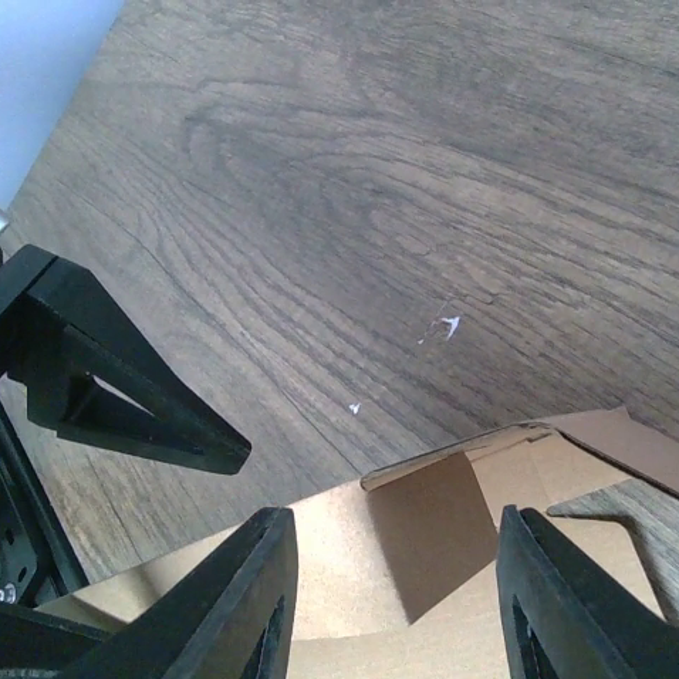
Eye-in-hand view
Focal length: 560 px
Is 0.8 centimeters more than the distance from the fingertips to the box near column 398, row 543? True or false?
false
